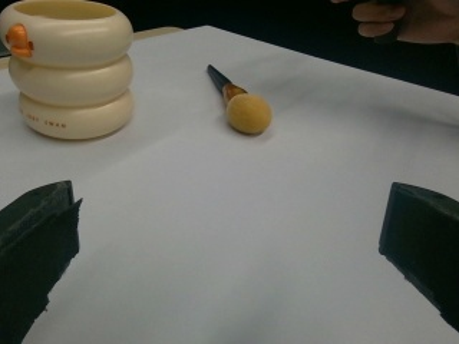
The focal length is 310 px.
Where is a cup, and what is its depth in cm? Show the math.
Position in the image: (66, 37)
Edges: (8, 70), (132, 68)
Span in the image = √((132 - 8)² + (70 - 68)²) = 124 px
Physical span ≈ 9.8 cm
Distance from the camera = focal length × physical span / span in the image = 310 × 9.8 / 124 = 24.5 cm
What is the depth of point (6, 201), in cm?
21.4
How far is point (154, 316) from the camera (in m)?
0.16
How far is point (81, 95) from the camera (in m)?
0.25
